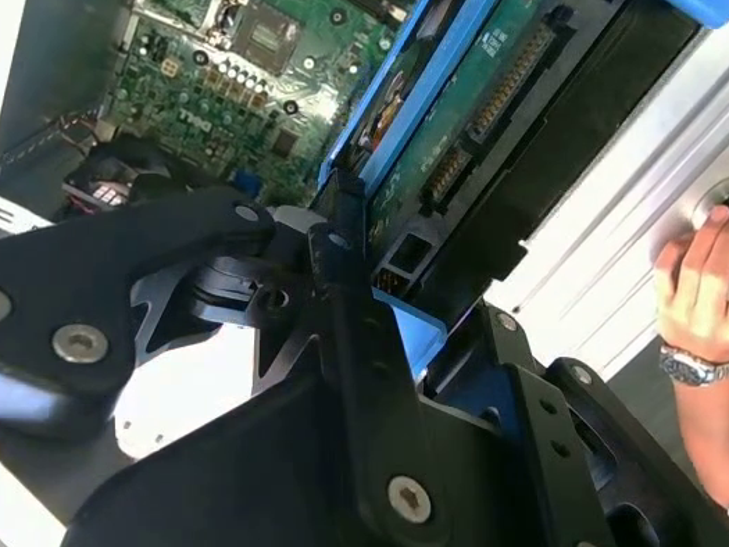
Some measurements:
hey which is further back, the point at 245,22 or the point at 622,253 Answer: point at 622,253
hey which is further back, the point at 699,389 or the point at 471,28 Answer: point at 699,389
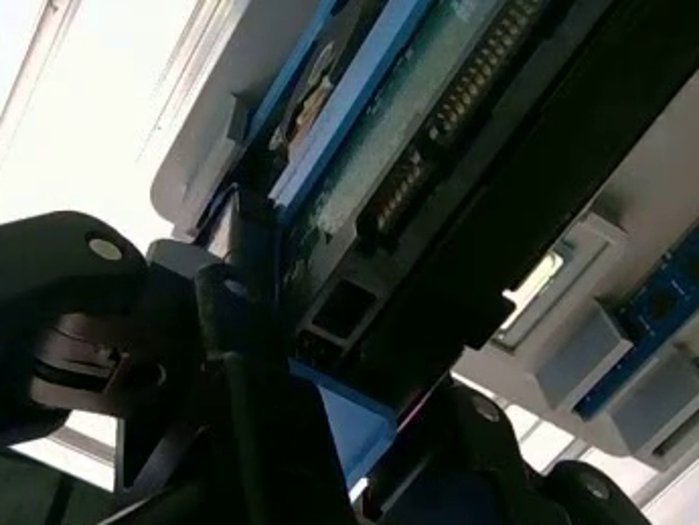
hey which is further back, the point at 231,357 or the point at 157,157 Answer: point at 157,157
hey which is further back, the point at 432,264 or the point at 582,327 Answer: point at 582,327
